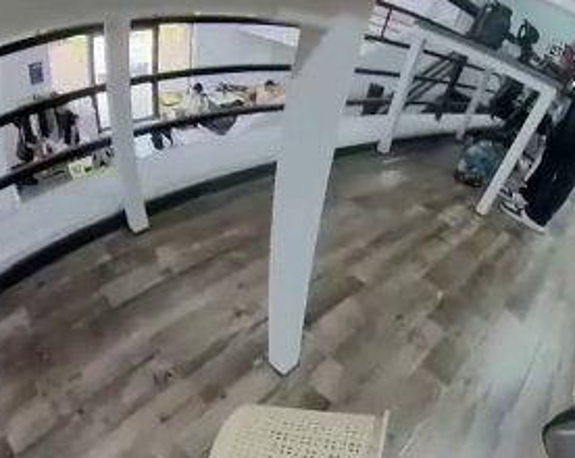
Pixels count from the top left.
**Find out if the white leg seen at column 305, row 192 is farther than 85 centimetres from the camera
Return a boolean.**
False

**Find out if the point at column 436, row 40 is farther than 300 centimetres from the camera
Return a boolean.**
False

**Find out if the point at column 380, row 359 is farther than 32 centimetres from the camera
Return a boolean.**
True

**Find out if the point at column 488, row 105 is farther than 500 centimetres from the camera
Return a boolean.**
False

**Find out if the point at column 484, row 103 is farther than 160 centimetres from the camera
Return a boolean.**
True

